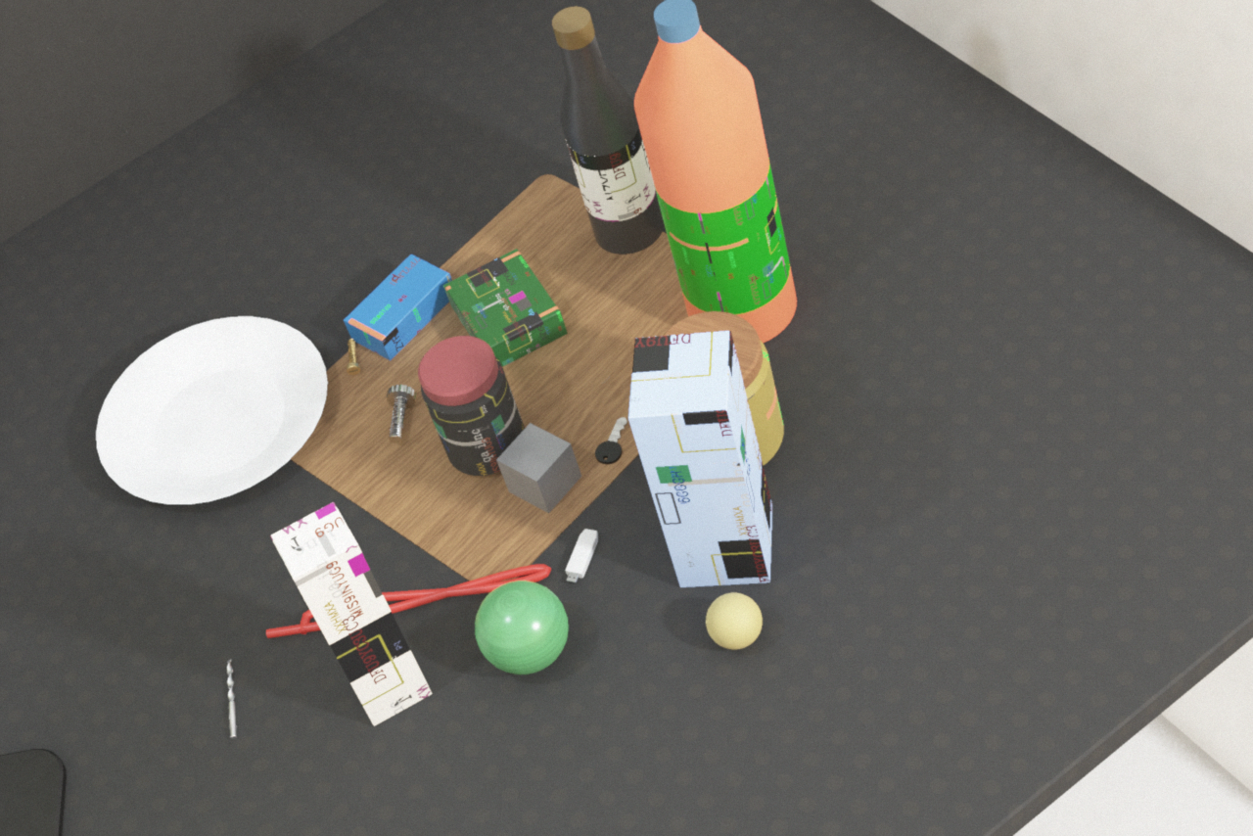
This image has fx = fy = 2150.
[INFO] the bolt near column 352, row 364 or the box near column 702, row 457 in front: the box
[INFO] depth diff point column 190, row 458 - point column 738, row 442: 0.29 meters
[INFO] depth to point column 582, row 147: 1.71 meters
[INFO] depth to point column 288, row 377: 1.77 meters
